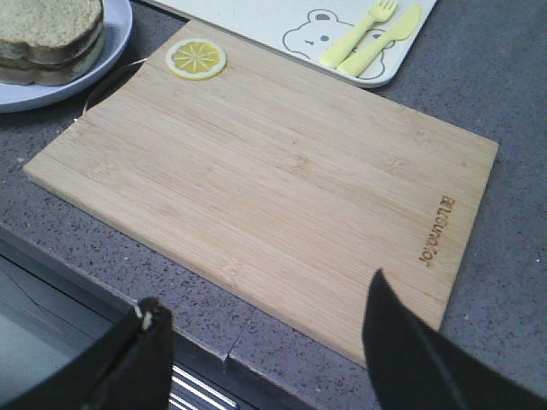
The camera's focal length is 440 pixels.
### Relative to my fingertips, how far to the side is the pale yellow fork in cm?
7.8 right

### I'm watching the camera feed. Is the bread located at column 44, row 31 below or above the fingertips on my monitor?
above

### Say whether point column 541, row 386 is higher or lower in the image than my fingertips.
lower

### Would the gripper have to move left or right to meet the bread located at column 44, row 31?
left

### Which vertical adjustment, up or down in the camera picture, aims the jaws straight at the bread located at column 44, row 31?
up

